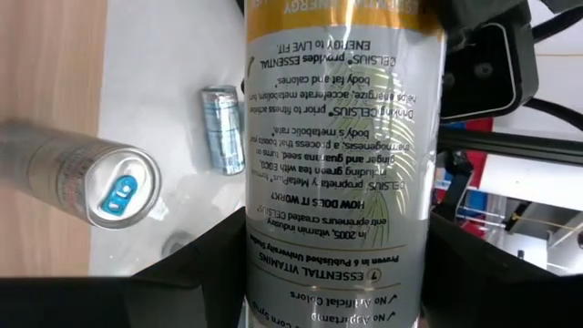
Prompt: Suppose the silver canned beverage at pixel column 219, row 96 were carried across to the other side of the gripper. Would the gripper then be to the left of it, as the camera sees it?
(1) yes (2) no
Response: 1

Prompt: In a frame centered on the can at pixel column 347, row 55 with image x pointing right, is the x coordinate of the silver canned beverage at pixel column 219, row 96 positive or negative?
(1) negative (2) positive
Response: 1

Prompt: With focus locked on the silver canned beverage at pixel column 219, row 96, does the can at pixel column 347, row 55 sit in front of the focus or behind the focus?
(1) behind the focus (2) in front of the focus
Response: 2

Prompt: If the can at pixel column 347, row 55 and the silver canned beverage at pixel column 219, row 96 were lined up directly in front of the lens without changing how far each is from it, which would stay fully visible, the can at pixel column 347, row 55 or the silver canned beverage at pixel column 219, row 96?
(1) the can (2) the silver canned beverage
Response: 1

